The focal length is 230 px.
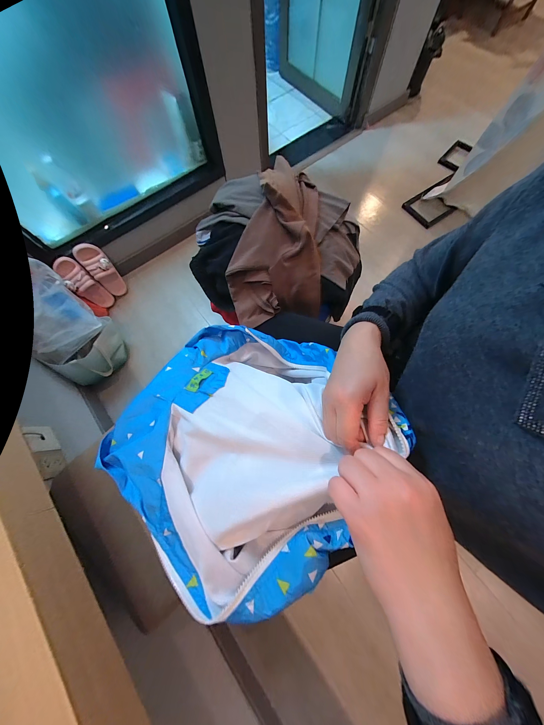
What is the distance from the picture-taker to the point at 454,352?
0.196 meters

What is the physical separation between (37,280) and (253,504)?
39.93 inches

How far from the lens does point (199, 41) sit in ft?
2.111

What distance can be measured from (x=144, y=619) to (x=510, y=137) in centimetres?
186.2

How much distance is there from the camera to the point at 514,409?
159 millimetres

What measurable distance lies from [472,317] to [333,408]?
0.462 feet

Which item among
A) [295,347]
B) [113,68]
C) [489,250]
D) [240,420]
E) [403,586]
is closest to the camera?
[403,586]

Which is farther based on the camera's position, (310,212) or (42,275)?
(42,275)

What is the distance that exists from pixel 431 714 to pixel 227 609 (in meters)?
0.184

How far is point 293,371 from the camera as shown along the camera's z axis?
451 mm

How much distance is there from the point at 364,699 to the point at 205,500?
1041 millimetres

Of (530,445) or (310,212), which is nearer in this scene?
(530,445)

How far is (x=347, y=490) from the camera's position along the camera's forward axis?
179 millimetres

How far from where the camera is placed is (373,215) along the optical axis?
1.241m

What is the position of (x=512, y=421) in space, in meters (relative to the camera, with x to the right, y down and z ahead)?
(0.166, 0.041, 0.160)

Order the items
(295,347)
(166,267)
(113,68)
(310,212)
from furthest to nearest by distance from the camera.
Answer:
(166,267), (113,68), (310,212), (295,347)

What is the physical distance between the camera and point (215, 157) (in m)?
0.982

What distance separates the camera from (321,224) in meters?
0.583

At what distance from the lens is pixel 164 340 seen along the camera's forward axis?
1.001 m

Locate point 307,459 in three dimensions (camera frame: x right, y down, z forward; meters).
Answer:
(0.040, 0.112, 0.265)

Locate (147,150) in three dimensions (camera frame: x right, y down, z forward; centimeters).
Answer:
(-50.9, -86.7, 94.2)

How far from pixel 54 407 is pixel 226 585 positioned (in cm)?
85.3

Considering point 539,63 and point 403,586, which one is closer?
point 403,586
